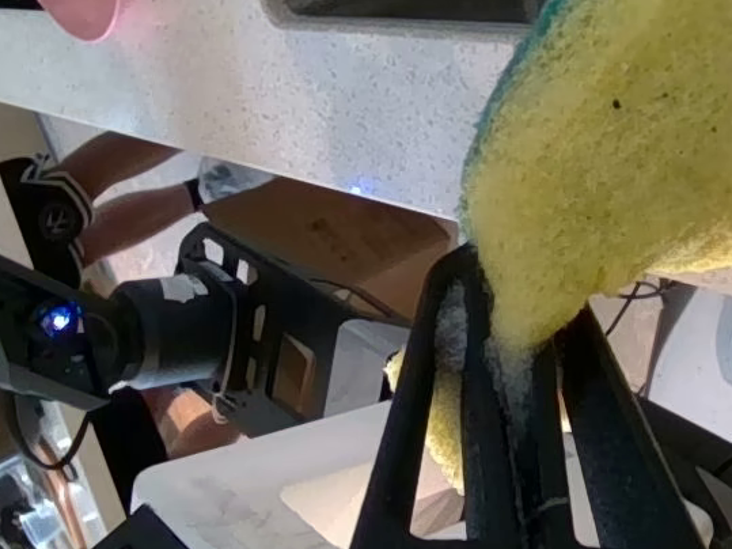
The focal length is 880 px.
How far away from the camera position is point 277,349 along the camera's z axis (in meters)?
0.687

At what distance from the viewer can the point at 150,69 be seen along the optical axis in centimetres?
67.8

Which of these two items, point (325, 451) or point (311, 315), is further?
point (311, 315)

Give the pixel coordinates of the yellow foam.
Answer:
[698,80]

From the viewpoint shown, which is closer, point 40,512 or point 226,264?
point 226,264

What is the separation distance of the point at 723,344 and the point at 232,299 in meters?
0.710

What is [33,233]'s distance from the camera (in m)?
1.360

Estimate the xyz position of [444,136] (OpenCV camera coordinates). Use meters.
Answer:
(0.041, -0.071, 0.452)

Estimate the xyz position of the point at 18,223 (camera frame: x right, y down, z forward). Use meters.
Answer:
(-0.499, -0.074, 1.296)

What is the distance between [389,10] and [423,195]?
0.338ft

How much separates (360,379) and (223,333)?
0.144 meters

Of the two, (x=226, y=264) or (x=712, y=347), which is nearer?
(x=226, y=264)

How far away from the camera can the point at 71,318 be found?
2.078 ft

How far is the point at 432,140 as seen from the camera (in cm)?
46.0

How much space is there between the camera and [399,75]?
461 millimetres

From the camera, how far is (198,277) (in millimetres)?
719

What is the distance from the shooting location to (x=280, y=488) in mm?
394

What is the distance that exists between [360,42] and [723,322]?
812 mm
